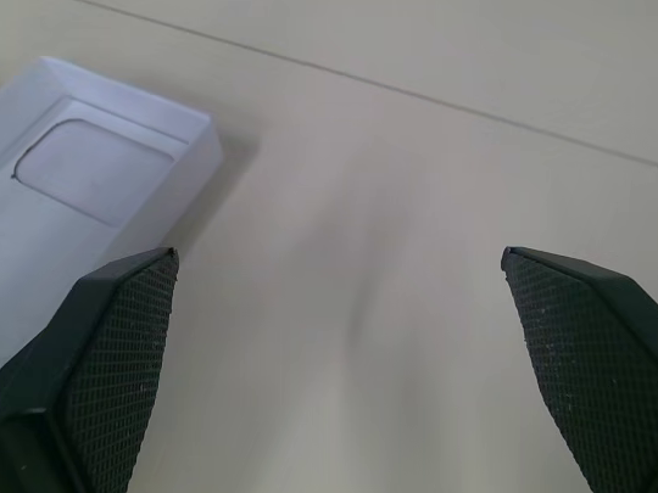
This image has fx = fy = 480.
Question: Find the depth of pixel (37, 138).
Answer: I'd say 234 millimeters.

Question: What's the depth to pixel (120, 185)?
Answer: Close to 221 millimeters.

Question: Figure out whether pixel (277, 83) or pixel (600, 297) is nearer the camera.
Answer: Pixel (600, 297) is in front.

Question: How far back from the lens is pixel (138, 89)?
Answer: Somewhere near 214 millimeters.

Question: Need depth of pixel (132, 390) from the camera.
Answer: Depth: 72 millimeters.

Question: Give the depth of pixel (351, 67) relative to the camera.
Answer: I'd say 256 millimeters.

